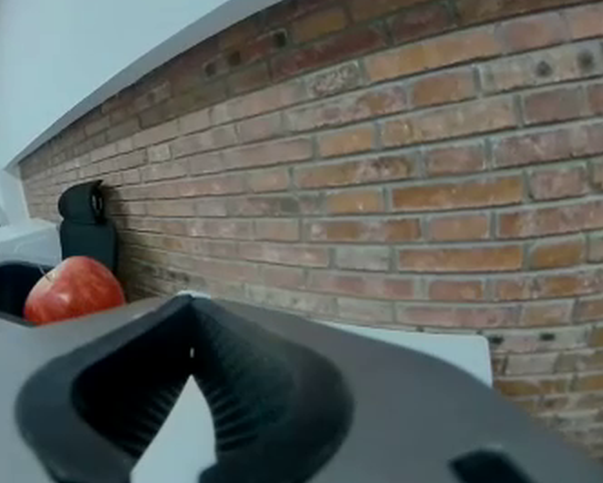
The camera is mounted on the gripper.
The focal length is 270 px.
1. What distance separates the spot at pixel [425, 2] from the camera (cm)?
35.2
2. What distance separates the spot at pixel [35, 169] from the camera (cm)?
120.5
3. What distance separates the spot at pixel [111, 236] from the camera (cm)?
73.9
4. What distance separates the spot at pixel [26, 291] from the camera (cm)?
17.3
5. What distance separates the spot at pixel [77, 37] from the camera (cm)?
46.6
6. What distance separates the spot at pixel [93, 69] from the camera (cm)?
49.1
